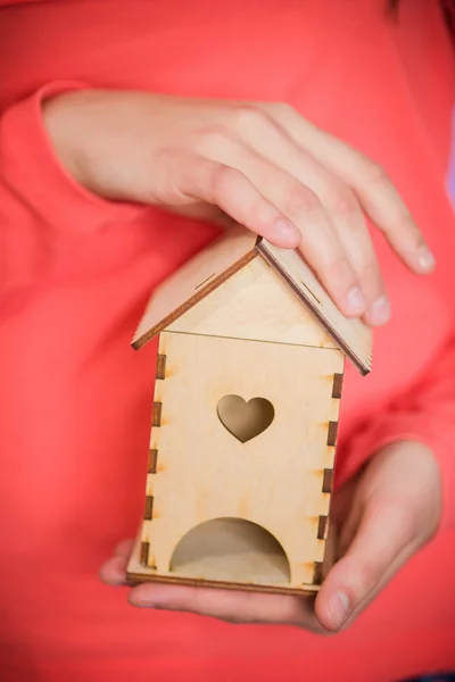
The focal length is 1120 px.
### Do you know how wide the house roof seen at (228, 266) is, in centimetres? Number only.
8.9

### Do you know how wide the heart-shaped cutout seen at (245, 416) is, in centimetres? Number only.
2.7

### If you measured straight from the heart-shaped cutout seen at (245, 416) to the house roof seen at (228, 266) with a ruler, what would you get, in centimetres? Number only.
10.5

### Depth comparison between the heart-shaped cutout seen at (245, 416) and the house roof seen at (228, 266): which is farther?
heart-shaped cutout

